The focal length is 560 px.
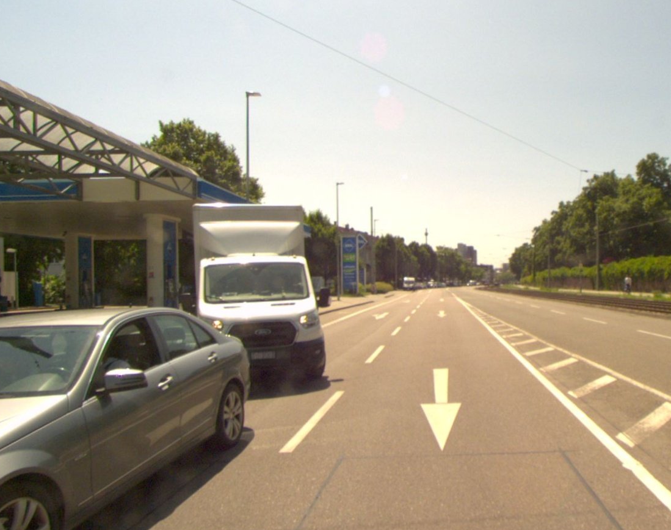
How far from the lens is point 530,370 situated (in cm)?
956

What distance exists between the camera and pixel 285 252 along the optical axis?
11.2 metres

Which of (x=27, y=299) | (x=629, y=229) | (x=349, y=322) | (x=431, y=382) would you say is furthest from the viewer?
(x=629, y=229)

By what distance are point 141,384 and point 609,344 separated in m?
11.7

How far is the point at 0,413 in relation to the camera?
4.63m

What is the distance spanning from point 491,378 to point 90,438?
6922mm

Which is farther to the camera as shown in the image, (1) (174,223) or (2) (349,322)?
(1) (174,223)

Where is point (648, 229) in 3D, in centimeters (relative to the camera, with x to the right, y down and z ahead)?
(3676, -425, 5964)

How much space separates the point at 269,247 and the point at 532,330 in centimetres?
985

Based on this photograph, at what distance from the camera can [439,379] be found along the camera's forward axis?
9.38 m

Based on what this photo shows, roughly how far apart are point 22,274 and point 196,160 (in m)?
16.2

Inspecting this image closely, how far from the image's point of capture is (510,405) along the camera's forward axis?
7043 millimetres

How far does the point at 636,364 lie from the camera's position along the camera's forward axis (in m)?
9.62

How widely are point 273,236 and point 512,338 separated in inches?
303

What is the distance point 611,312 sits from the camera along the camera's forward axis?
2531cm

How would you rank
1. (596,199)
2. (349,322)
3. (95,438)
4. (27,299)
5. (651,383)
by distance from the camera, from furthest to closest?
(596,199), (27,299), (349,322), (651,383), (95,438)

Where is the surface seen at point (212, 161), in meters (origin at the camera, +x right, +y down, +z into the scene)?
(-9.83, -8.81, 50.94)

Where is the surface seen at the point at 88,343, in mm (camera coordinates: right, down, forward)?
(-1675, 562, 4292)

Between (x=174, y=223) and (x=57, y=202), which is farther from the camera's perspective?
(x=174, y=223)

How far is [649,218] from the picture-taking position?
198 ft

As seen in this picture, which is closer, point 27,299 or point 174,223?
point 174,223

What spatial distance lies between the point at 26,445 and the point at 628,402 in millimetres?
6539

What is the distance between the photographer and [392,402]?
25.6ft
